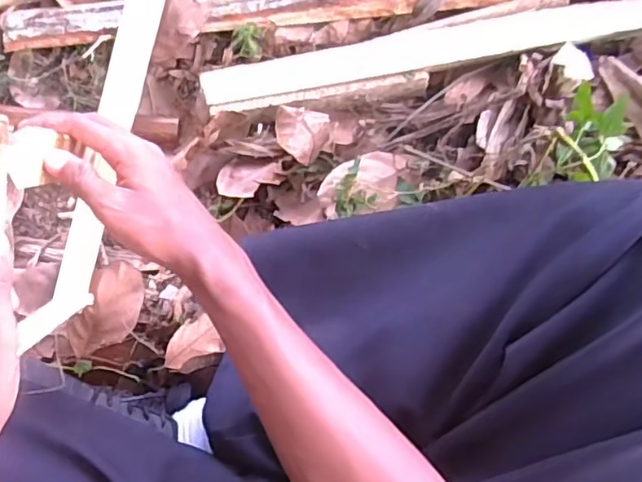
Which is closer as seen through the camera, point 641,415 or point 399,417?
point 641,415

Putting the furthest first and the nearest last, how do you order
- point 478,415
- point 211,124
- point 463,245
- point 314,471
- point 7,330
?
point 211,124
point 463,245
point 478,415
point 314,471
point 7,330

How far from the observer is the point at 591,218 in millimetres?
351

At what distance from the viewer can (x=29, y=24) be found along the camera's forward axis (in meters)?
0.561

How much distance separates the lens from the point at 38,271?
536mm

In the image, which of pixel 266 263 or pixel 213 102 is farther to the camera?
pixel 213 102

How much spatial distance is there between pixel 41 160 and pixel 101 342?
239 mm

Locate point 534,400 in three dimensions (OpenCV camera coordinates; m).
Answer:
(0.116, 0.088, 0.341)

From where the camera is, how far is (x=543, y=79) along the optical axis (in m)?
0.555

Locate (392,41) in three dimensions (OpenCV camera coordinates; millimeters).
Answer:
(66, -191, 573)

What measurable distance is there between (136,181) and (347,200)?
217 millimetres

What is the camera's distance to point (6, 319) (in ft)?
0.957

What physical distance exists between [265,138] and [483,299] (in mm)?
266

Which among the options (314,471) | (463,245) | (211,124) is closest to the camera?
(314,471)

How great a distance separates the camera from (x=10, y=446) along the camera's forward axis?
373mm

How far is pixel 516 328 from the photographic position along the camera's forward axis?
350 mm

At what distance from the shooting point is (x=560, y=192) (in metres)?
0.387

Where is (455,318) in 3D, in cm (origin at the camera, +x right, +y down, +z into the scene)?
(8.3, 4.9, 38.5)

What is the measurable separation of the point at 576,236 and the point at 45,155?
325mm

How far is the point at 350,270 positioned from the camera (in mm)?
462

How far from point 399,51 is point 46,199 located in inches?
15.01

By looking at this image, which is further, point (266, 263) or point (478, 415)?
point (266, 263)

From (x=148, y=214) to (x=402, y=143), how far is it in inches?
10.97
